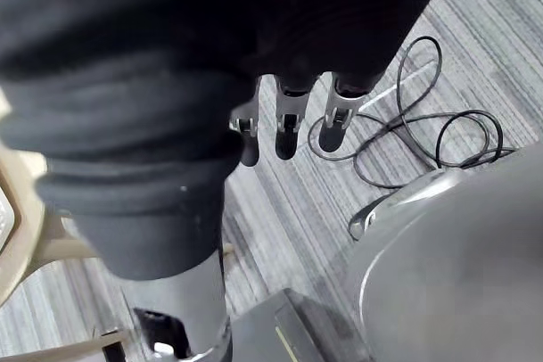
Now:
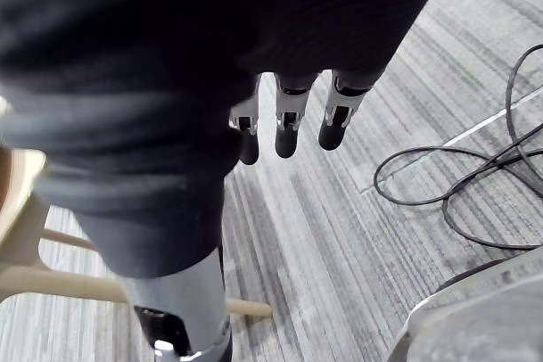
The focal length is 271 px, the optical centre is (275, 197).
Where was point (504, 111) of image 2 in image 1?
[395, 86]
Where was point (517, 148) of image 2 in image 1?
[401, 116]
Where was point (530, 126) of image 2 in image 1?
[411, 99]
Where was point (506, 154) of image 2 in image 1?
[395, 121]
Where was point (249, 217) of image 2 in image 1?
hidden
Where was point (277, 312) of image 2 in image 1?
[238, 247]
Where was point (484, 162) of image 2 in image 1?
[381, 126]
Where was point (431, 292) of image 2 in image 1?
[346, 219]
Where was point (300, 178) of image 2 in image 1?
hidden
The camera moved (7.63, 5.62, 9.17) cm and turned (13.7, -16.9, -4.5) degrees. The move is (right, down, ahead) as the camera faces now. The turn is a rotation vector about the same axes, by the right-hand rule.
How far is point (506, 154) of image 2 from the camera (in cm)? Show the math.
Match in image 1: (395, 121)
Lens distortion: small
With the camera's turn undone = (395, 121) rotated by (-13.7, 16.9, 4.5) degrees = (506, 194)
Shift in y = 194 - 154 = 40 px
Pixels from centre = 194 - 197 = -3 px
Depth = (focal length * move down - pixels from centre * move ahead) / shift = (271 * 5.62 - (-3) * 9.17) / 40 = (1523.02 - (-27.51)) / 40 = 1550.53 / 40 = 38.8 cm
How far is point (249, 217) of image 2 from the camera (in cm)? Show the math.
Match in image 1: hidden, so can't triangulate
Depth ≈ 64.3 cm
